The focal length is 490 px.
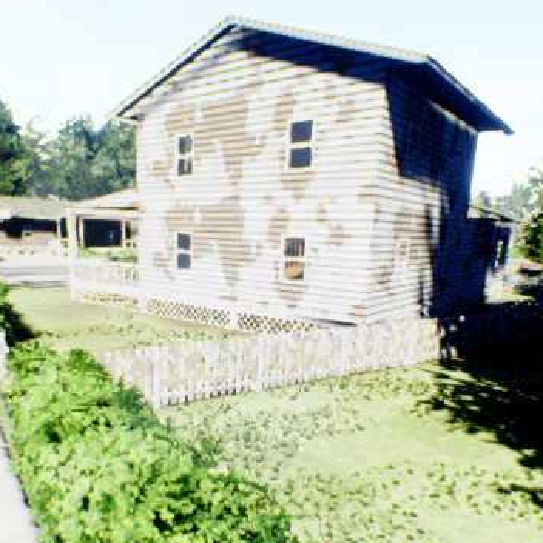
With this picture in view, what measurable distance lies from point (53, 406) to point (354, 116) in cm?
1277

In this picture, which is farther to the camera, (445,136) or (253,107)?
(445,136)

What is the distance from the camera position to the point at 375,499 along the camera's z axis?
6.55 metres

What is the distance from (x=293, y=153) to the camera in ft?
67.1

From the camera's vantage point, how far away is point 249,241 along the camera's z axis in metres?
17.5

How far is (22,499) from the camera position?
5.76 m

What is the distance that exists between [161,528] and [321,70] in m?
14.9

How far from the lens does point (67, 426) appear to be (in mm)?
4107

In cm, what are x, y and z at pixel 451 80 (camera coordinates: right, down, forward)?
(499, -524, 1539)

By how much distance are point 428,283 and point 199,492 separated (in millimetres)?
17746

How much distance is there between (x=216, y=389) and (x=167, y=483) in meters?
6.73

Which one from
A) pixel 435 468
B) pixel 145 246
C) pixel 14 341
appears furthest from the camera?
pixel 145 246

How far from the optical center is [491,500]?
6729 millimetres

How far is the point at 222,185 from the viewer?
18037mm

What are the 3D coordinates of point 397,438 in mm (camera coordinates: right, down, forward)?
(2233, 3022, 8712)

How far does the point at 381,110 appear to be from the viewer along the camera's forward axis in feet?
48.4

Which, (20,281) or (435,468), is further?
(20,281)

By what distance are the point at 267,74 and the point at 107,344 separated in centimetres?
995

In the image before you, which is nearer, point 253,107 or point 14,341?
point 14,341

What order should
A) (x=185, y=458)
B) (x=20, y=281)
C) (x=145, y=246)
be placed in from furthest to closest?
1. (x=20, y=281)
2. (x=145, y=246)
3. (x=185, y=458)

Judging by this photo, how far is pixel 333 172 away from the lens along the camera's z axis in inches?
614

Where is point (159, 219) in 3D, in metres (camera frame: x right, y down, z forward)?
(-4.53, -1.98, 19.93)

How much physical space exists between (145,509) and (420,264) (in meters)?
17.2
